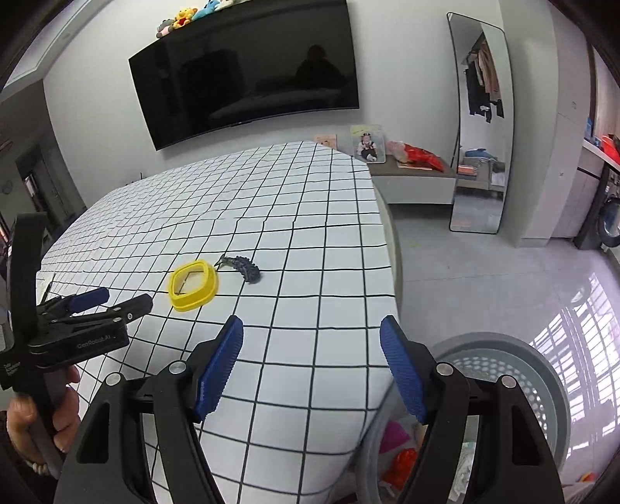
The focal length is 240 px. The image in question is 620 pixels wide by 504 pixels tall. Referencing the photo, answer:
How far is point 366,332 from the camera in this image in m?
0.21

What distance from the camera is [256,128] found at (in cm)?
127.8

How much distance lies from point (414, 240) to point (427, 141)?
641 millimetres

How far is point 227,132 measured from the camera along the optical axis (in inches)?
50.74

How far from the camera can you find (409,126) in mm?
1167

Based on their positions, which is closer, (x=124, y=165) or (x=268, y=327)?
(x=268, y=327)

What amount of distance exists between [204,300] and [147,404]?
212 mm

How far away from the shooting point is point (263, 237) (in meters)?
0.33

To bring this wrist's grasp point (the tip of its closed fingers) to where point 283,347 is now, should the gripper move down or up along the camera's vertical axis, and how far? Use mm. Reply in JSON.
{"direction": "down", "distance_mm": 41}

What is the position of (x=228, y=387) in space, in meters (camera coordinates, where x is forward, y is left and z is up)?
(0.186, 0.075, -0.111)

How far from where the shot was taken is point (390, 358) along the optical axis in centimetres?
10.0

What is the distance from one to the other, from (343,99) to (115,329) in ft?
4.55

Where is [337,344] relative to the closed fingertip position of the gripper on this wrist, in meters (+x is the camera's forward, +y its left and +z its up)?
(0.076, -0.022, -0.035)

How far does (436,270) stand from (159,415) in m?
1.32

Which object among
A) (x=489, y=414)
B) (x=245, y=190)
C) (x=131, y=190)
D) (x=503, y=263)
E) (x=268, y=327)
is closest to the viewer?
(x=489, y=414)

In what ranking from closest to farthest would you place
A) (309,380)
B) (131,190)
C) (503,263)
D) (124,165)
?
(309,380), (131,190), (503,263), (124,165)

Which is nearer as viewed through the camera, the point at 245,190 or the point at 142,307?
the point at 142,307

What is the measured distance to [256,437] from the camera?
152 mm

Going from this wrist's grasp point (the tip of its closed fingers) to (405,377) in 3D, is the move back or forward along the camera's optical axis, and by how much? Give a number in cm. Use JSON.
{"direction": "back", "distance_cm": 4.9}

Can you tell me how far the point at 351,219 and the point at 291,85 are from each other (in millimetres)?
1161

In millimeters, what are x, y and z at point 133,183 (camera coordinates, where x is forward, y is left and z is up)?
(744, 738, 335)

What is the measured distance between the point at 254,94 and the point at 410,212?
4.143ft

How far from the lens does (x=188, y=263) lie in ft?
0.94

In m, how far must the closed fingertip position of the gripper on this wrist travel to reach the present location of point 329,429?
0.10

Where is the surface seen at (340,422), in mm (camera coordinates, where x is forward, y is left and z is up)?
(157, -22, -124)

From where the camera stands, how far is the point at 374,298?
0.773 feet

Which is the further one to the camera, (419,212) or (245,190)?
(419,212)
